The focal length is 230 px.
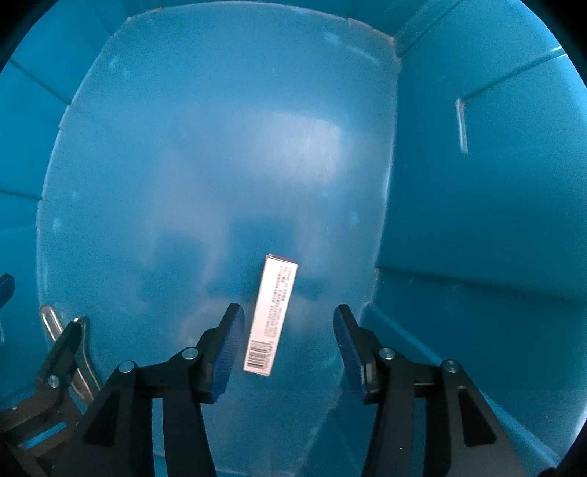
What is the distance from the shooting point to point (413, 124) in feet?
0.43

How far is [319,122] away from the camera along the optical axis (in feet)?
0.50

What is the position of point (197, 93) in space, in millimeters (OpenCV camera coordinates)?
(-72, -121, 134)

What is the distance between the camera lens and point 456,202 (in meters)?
0.09

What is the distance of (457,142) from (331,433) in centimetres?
23.8

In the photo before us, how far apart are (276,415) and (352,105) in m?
0.28

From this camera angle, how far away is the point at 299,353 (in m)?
0.16

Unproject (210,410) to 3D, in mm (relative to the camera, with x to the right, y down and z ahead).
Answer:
(-73, 145, 158)

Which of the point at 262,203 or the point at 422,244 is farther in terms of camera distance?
the point at 262,203

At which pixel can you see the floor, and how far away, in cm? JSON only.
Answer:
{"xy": [220, 165], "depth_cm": 14.2}

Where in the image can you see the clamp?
(55, 323)

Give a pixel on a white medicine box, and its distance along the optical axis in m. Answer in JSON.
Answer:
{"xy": [273, 316], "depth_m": 0.122}

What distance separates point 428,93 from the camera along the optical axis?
112mm

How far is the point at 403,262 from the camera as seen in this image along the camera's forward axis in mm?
130

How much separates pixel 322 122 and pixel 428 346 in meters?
0.17

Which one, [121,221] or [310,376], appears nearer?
[121,221]

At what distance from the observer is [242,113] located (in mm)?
142

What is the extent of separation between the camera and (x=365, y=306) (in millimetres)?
161

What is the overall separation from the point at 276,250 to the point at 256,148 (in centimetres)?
7.4

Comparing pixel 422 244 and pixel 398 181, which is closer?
pixel 422 244
